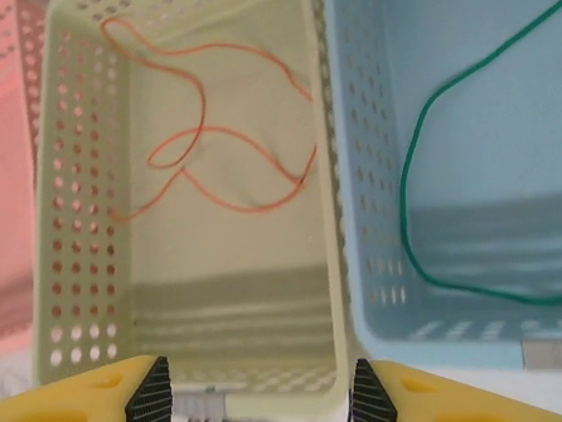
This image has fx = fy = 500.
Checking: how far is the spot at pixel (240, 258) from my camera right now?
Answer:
about 13.6 inches
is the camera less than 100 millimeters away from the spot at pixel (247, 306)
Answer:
nope
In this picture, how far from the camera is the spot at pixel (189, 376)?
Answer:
about 12.6 inches
